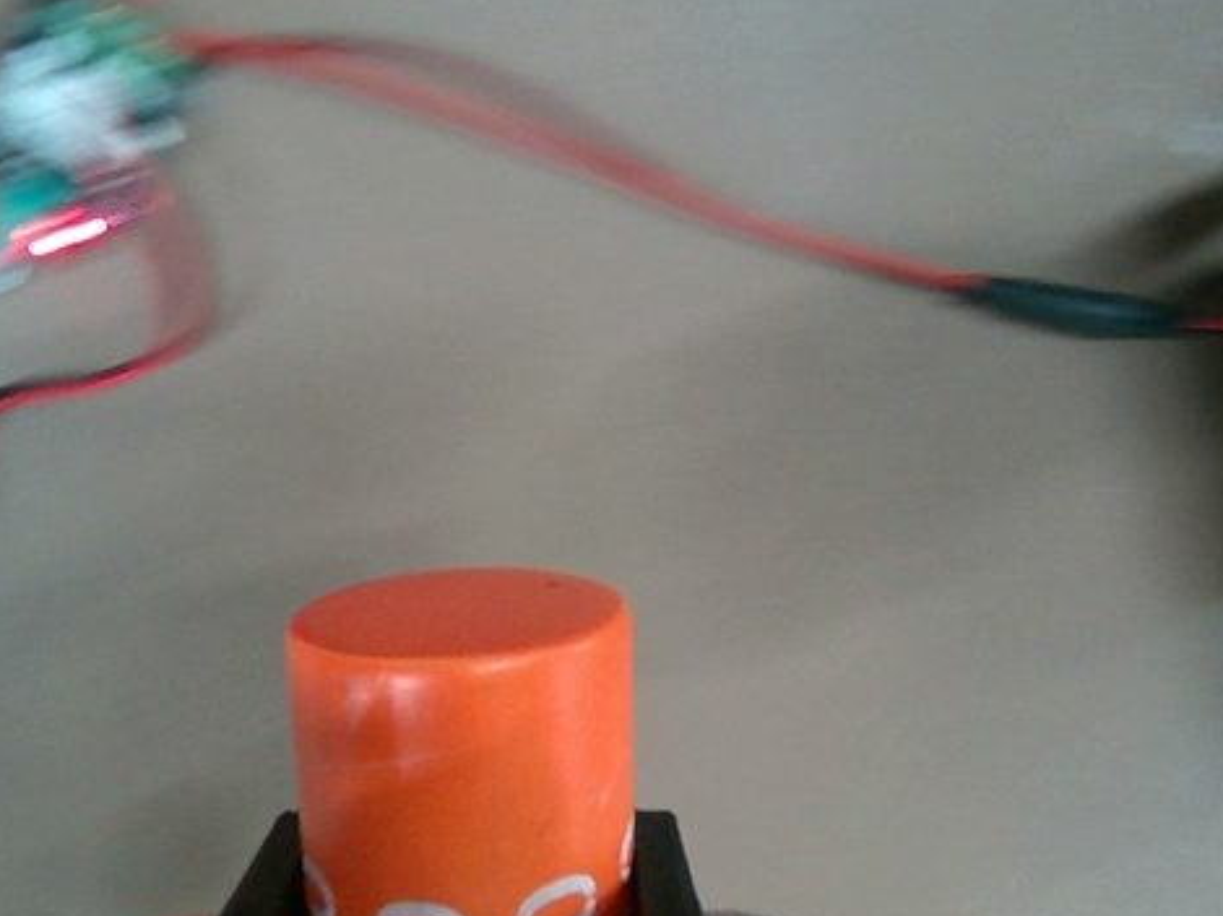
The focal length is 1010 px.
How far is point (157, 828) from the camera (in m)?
0.273
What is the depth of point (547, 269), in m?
0.237
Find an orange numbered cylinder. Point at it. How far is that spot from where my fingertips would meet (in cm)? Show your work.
Where the fingertips would meet: pixel (478, 863), depth: about 16.4 cm
Orange numbered cylinder: pixel (461, 698), depth: about 11.6 cm
Forward = object depth - fingertip depth = 11.6 - 16.4 = -4.8 cm
Right of the fingertips: about 0.1 cm
Down from the fingertips: about -3.7 cm
Straight-line distance = sqrt(forward^2 + right^2 + down^2) = sqrt((-4.8)^2 + 0.1^2 + (-3.7)^2) = 6.1 cm
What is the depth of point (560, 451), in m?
0.251
